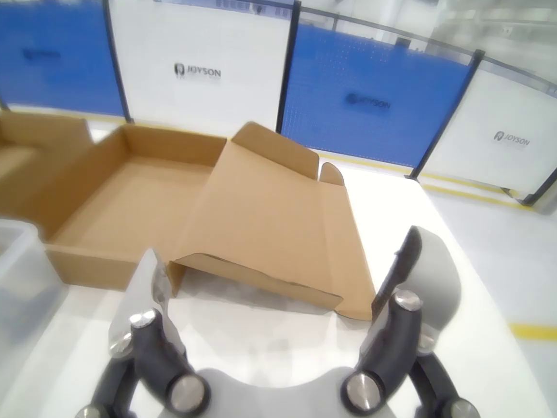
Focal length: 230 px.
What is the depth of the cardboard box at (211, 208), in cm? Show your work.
True size: about 48.4 cm
Edge pixels: (44, 188), (355, 226)
Apparent size = sqrt((355 - 44)^2 + (226 - 188)^2) = 313 px
Depth = focal length * true size / apparent size = 230 * 48.4 / 313 = 35.6 cm
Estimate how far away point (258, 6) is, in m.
1.635
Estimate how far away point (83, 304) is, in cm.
26.4
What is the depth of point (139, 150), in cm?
47.8
